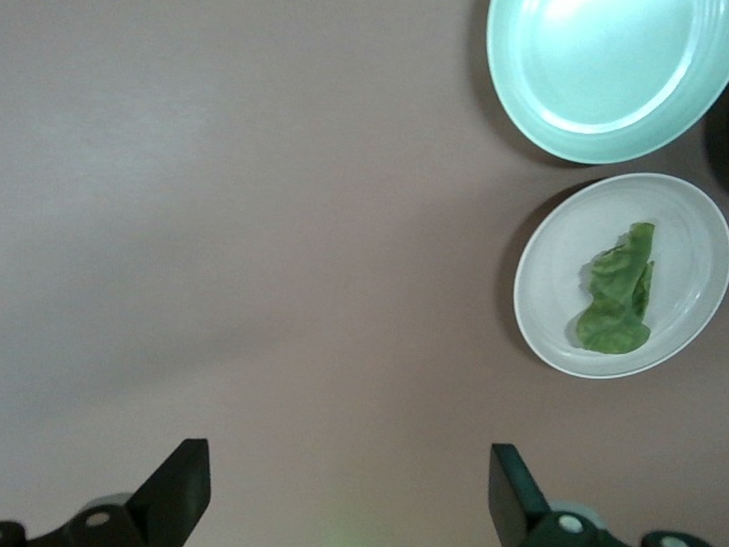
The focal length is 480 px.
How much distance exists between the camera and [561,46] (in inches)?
14.47

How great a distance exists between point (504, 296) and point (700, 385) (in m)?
0.244

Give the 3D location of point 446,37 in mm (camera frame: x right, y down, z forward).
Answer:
(65, -184, 373)

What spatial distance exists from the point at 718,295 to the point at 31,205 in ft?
2.024

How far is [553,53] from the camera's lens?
0.369 meters

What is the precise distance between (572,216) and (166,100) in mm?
354

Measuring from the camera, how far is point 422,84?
38.4 cm

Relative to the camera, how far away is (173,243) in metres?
0.428

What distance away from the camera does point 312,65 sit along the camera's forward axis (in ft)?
1.244

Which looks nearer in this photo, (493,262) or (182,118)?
(182,118)

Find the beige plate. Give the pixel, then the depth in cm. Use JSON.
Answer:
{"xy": [684, 226], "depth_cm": 41.7}

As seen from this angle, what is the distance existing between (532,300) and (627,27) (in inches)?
9.18

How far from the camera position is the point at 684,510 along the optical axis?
1.783 ft

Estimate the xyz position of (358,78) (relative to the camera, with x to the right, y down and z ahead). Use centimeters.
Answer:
(-0.5, -15.5, 38.3)

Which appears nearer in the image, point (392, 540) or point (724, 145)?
point (724, 145)

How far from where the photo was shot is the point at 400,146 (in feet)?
1.317

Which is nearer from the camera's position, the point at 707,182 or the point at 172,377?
the point at 707,182

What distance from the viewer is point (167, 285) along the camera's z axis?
0.442 metres

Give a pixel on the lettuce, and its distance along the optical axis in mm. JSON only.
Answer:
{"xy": [616, 299], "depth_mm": 406}
